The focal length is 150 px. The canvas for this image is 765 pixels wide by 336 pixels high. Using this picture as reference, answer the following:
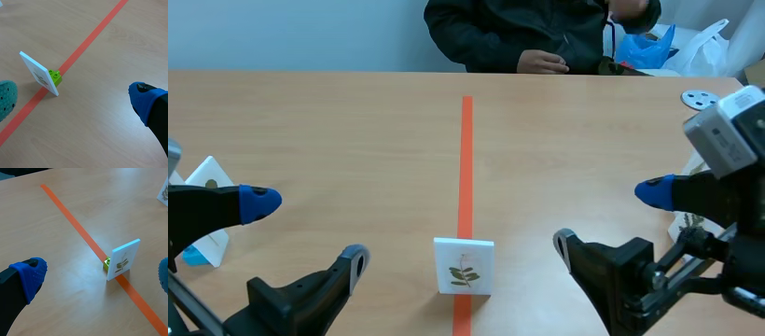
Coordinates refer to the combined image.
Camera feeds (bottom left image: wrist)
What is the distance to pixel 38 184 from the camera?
1.642ft

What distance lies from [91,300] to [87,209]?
0.259 meters

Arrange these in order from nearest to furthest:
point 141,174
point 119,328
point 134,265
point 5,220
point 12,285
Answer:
point 12,285, point 119,328, point 134,265, point 5,220, point 141,174

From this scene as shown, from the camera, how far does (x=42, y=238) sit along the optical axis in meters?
0.368

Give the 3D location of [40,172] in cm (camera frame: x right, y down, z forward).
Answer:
(-15.3, -28.0, 54.2)

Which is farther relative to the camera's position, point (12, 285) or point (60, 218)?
point (60, 218)

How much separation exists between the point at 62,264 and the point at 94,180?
340mm

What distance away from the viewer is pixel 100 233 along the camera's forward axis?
1.243ft

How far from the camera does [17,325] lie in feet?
0.843

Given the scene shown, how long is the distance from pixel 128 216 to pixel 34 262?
0.368 m

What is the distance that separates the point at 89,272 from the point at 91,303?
66 mm

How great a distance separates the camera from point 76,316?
0.870 ft

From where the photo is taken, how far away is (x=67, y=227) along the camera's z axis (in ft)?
1.277

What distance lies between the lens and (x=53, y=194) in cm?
46.8

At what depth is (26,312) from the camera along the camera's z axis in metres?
0.269

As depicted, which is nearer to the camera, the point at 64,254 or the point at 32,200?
the point at 64,254

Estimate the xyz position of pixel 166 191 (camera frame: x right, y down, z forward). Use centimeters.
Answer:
(24.2, -17.7, 42.8)
